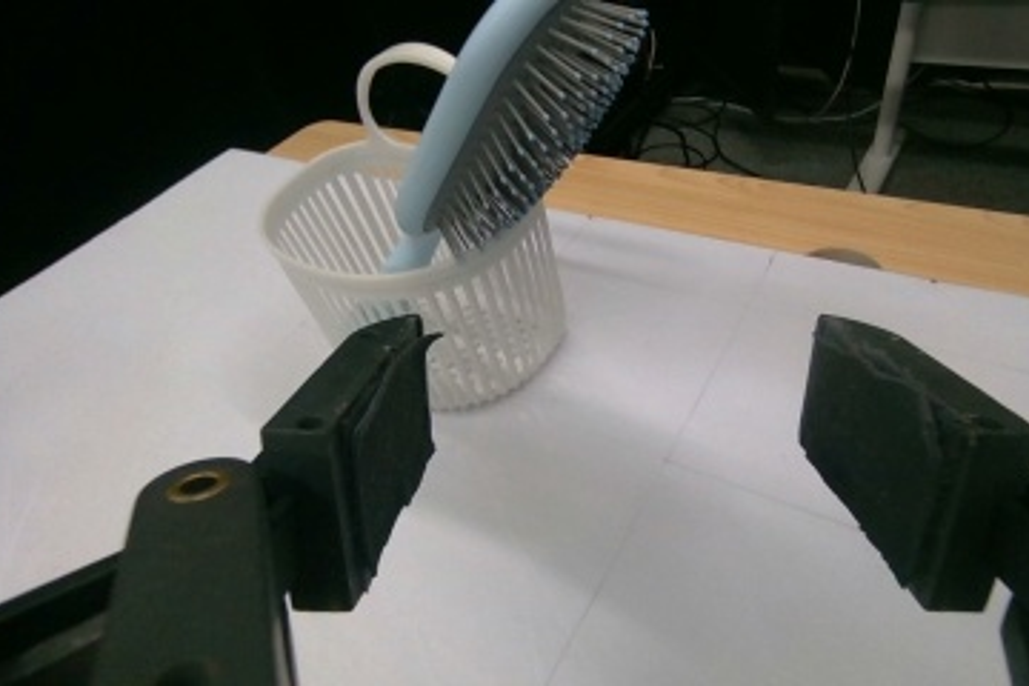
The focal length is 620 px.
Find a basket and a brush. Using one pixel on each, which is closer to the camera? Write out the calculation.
Basket: pixel (487, 298), depth ≈ 25.6 cm
Brush: pixel (550, 50), depth ≈ 18.2 cm
Comparison: 18.2 < 25.6
Answer: brush
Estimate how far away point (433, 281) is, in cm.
23.8
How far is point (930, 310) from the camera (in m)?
0.298
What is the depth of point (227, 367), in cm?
35.9
